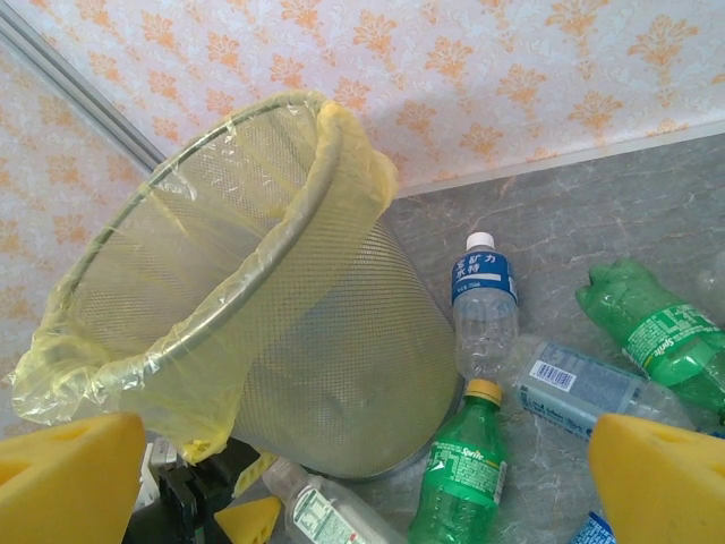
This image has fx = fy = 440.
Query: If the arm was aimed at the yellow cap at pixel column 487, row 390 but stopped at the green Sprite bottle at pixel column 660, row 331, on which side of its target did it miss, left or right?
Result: right
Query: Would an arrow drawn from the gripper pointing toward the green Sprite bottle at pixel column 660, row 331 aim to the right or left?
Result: right
